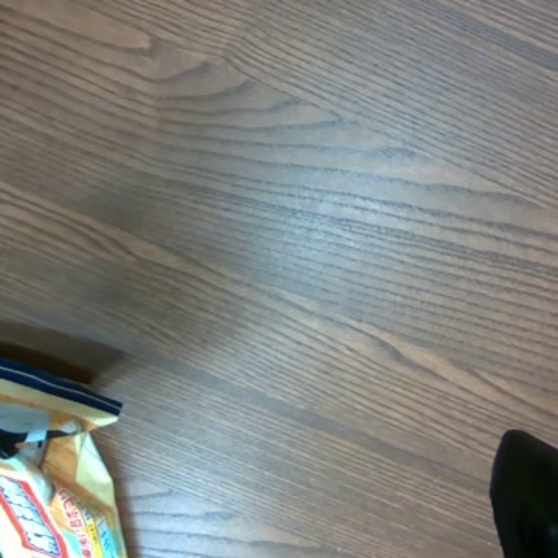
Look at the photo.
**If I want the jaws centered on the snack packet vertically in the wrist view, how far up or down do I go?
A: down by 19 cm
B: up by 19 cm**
A

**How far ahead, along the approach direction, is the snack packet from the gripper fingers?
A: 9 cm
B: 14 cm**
B

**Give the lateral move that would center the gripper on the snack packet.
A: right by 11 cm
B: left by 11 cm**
B

